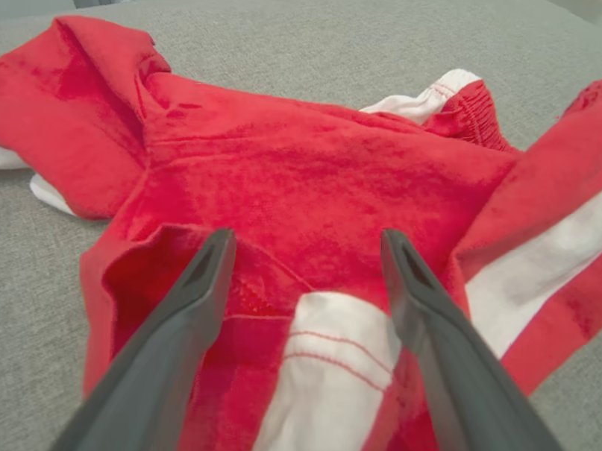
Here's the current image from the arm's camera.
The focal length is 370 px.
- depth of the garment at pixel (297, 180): 138 millimetres
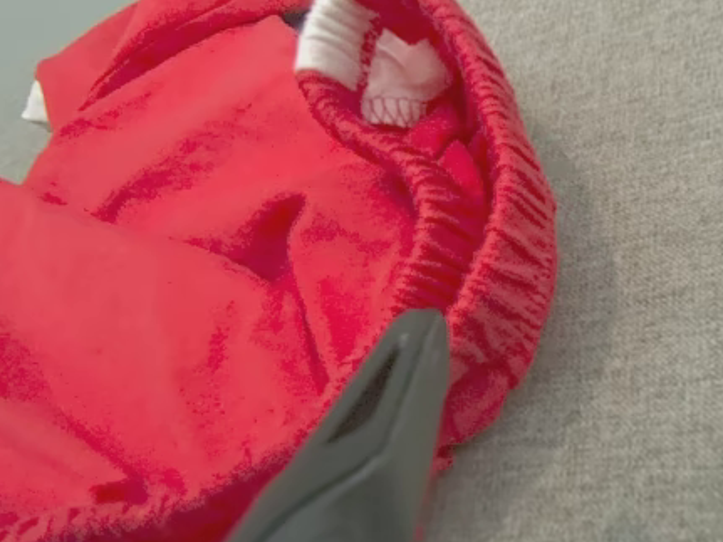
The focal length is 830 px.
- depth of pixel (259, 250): 203 millimetres
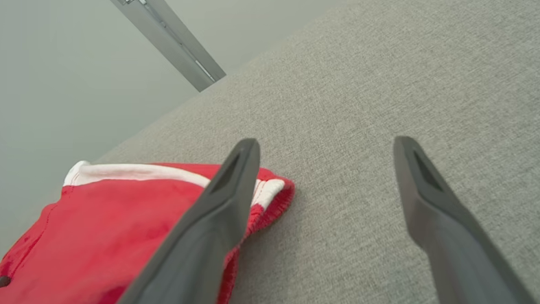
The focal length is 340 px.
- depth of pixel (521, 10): 197 millimetres
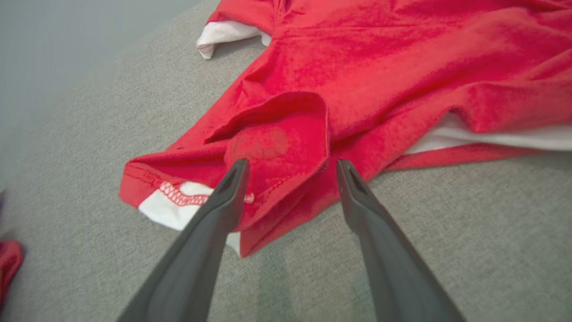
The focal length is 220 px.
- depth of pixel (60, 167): 199 millimetres
